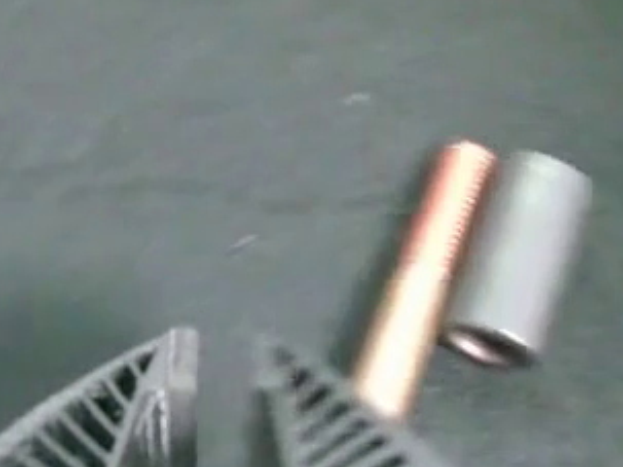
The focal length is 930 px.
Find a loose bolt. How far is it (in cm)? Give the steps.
Pixel: (418, 278)
Opposite edges: (393, 265), (449, 285)
Size in the image = √((449 - 393)² + (285 - 265)²) = 59 px
Physical size ≈ 1.1 cm
Distance from the camera = focal length × physical size / size in the image = 930 × 1.1 / 59 = 17.3 cm
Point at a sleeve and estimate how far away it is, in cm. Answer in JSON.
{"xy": [515, 258], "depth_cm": 15.7}
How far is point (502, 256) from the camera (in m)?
0.158
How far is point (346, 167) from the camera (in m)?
0.179
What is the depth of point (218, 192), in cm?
17.8
